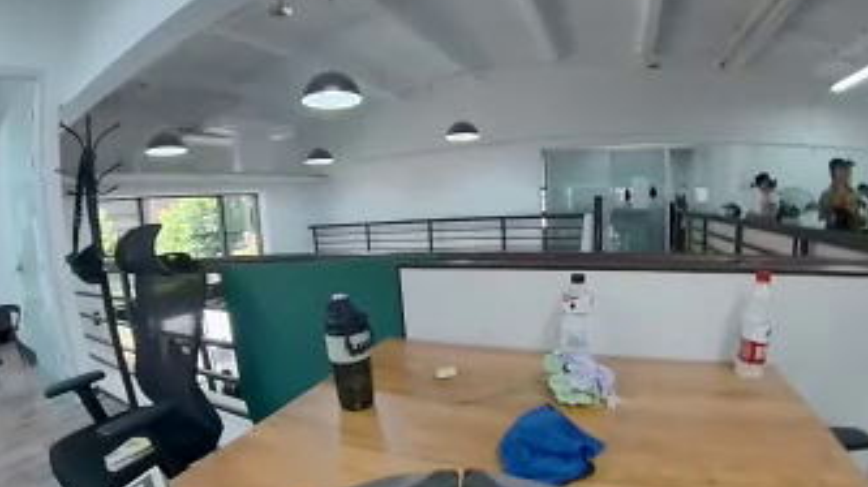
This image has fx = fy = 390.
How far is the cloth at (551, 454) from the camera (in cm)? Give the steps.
Actual size ≈ 11.5 cm
Edges: (512, 427), (580, 475)
Size in pixels = √((580 - 512)² + (475 - 427)²) = 83 px
Distance = focal length · actual size / size in pixels = 390 · 11.5 / 83 = 54.0 cm
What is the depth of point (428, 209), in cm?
652.4
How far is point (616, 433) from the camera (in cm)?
59.2
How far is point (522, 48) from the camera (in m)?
5.003
